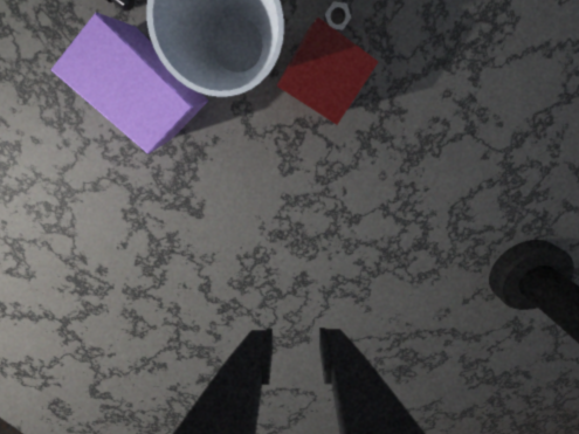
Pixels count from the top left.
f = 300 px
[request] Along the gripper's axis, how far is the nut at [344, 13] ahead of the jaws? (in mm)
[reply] ~167 millimetres
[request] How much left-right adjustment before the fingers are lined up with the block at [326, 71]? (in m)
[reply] right 0.024 metres
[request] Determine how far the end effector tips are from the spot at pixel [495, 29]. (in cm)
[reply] ~31.3 centimetres
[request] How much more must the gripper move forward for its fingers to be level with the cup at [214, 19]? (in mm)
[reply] ~153 millimetres
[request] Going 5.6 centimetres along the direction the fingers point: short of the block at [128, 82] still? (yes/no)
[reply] yes
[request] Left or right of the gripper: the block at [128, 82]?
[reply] left
